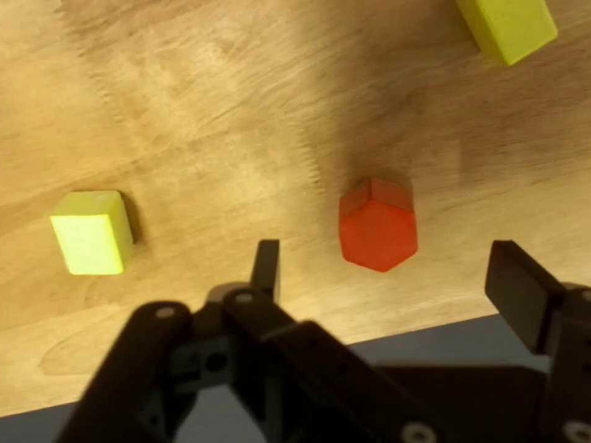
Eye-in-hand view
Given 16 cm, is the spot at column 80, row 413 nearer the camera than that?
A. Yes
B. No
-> A.
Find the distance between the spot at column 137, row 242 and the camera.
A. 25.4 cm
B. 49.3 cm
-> A.
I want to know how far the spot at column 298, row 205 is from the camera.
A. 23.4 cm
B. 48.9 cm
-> A.
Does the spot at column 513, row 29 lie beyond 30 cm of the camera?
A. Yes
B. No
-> B.
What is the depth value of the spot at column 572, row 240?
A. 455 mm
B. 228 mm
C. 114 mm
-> B.
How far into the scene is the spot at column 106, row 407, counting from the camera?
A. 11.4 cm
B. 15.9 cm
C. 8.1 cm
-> C.
